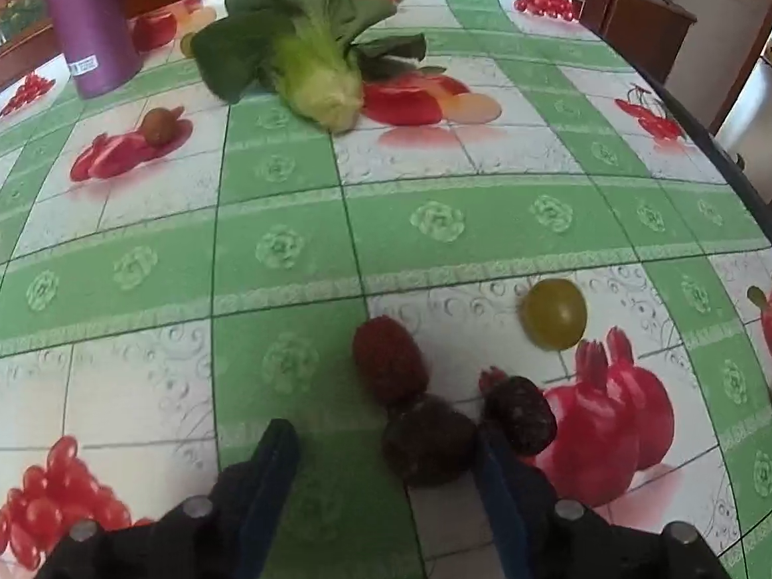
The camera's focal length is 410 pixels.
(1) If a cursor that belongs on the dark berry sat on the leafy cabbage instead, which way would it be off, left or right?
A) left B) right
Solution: A
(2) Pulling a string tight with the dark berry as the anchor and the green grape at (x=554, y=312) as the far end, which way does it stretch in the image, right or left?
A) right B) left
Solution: A
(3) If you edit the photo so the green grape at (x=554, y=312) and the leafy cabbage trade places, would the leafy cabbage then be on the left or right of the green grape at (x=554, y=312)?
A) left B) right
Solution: B
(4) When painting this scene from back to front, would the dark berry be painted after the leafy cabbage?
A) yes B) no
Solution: A
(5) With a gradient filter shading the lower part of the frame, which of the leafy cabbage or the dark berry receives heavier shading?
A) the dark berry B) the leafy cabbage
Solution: A
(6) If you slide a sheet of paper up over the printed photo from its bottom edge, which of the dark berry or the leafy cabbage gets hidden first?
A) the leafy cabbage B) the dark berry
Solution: B
